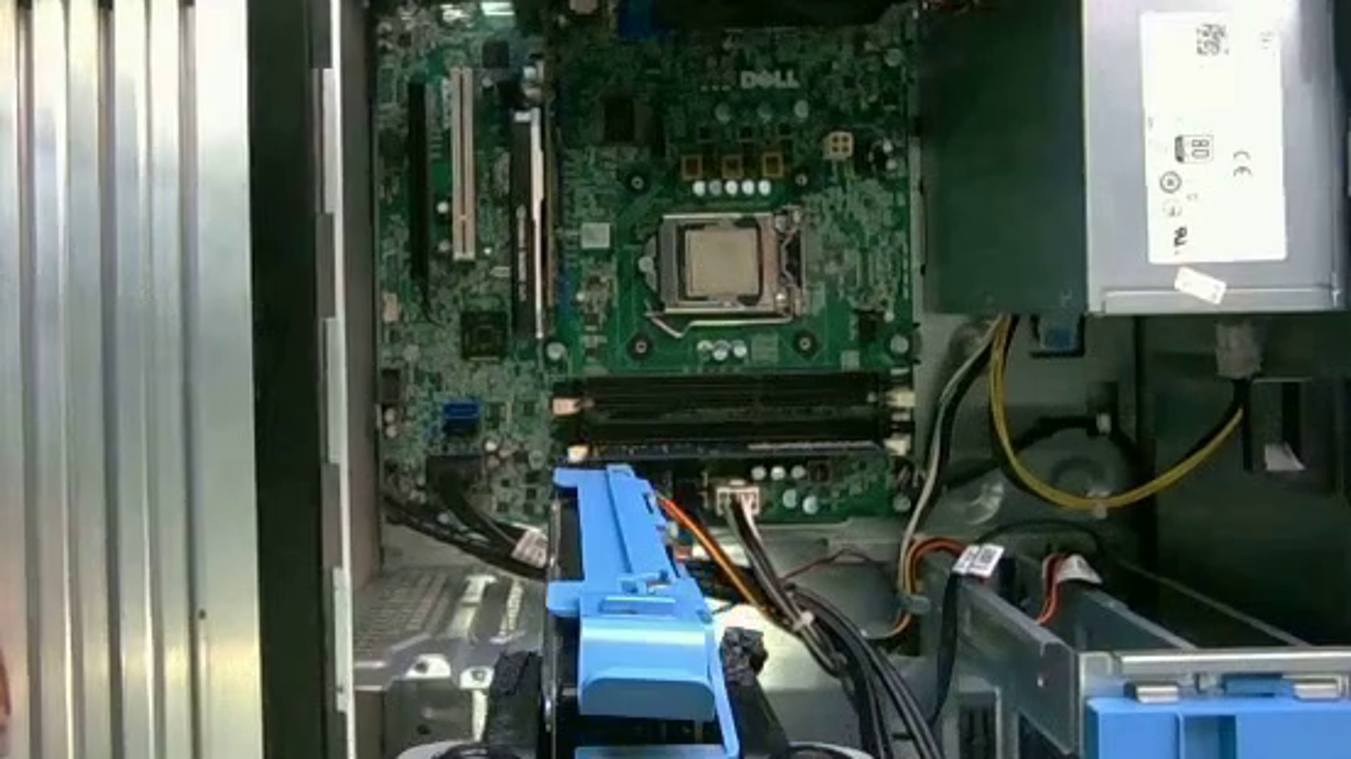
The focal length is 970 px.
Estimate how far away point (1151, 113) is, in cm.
30.1
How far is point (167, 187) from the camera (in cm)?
46.6
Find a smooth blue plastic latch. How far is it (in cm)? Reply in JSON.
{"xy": [647, 635], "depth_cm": 13.8}
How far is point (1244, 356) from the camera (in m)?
0.360
